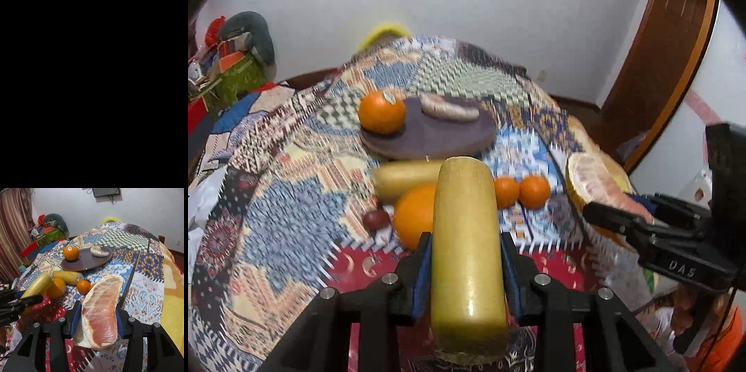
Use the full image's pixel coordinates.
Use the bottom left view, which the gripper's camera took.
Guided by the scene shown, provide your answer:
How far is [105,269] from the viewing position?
0.838ft

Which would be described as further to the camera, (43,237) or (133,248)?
(43,237)

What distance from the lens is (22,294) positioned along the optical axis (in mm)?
143

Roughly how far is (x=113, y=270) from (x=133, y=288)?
0.080 meters

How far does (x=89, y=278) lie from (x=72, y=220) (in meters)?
1.627

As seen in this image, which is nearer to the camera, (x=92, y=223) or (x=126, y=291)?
(x=126, y=291)

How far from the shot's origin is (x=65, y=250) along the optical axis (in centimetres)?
31.2

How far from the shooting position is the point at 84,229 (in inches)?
57.40

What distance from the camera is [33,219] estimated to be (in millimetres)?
1376

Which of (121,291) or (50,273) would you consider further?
(50,273)

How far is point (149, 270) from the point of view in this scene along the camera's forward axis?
228 millimetres

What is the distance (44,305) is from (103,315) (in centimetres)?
18.5

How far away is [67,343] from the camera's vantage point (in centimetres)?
12.1

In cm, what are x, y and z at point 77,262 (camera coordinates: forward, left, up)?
(32.7, 5.5, 6.7)

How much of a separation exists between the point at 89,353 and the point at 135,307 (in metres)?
0.127

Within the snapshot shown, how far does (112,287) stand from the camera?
0.384 ft

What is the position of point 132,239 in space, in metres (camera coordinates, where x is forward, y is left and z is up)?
(0.390, -0.208, 0.215)
